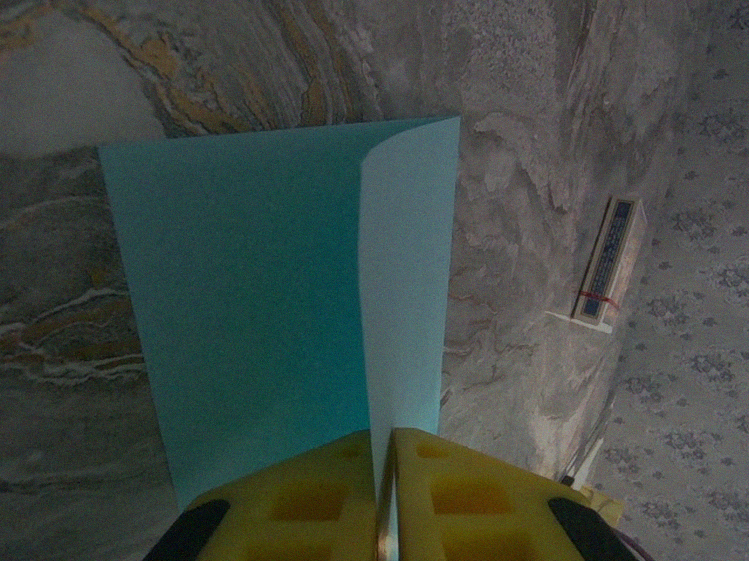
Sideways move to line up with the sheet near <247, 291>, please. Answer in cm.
Best guess: 2.6 cm to the left.

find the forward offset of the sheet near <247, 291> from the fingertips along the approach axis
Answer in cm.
0.6 cm.

